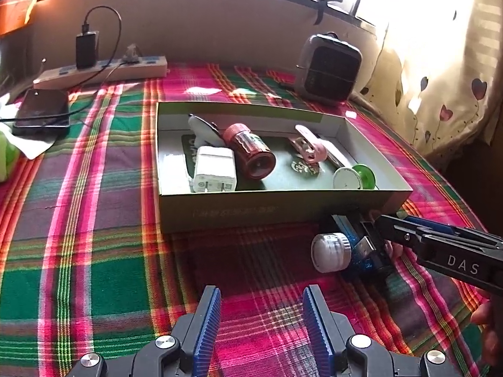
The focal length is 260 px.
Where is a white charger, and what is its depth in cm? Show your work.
Position in the image: (215, 163)
Opposite edges: (195, 169), (235, 169)
Span in pixels = 235 − 195 = 40 px
Actual span ≈ 3.2 cm
Depth = focal length × actual span / span in pixels = 260 × 3.2 / 40 = 20.8 cm
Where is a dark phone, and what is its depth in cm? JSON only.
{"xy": [59, 123], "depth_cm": 20.8}
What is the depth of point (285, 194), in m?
0.176
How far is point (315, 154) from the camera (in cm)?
26.4
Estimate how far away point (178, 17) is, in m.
0.411
